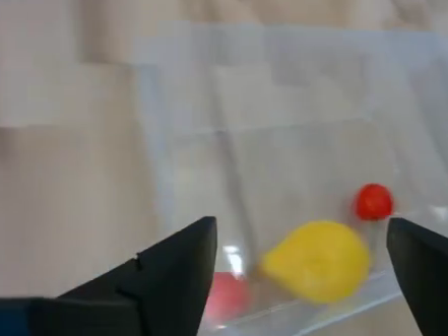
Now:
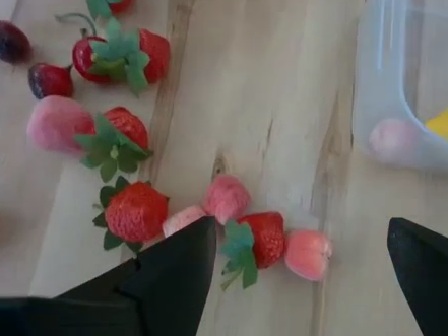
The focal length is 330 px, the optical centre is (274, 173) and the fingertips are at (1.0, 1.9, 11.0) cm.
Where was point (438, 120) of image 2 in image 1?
[276, 254]
